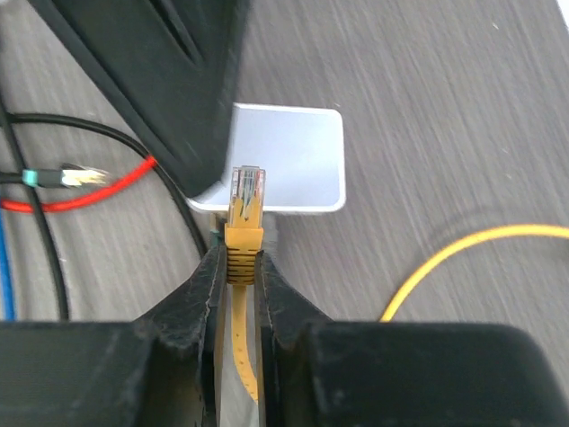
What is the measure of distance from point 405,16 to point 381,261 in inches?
7.83

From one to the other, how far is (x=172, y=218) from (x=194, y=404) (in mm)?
203

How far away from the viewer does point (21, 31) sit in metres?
0.240

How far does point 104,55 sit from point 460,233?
29.0 cm

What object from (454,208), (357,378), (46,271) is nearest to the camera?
(357,378)

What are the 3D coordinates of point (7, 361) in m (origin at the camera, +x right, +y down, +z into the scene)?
(-0.023, 0.012, 0.030)

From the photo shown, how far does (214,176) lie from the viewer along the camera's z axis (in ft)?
0.359

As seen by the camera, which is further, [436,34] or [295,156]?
[436,34]

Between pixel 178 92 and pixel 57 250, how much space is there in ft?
0.600

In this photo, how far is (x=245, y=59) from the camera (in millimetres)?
280

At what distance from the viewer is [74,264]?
0.759 feet

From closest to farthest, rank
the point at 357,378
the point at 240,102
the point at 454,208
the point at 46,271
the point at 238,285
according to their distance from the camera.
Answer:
the point at 357,378 → the point at 238,285 → the point at 46,271 → the point at 240,102 → the point at 454,208

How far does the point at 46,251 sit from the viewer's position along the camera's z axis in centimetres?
21.4

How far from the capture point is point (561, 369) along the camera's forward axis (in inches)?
12.59

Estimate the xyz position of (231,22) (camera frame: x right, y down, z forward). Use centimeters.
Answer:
(-1.4, -4.9, 9.8)

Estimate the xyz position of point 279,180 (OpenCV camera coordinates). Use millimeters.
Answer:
(-4, -21, 252)

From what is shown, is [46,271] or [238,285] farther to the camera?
[46,271]

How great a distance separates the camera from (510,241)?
1.057 ft

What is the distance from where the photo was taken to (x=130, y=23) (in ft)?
0.288

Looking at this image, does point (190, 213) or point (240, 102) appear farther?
point (240, 102)

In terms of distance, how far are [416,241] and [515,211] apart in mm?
93

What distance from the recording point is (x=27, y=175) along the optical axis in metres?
0.204
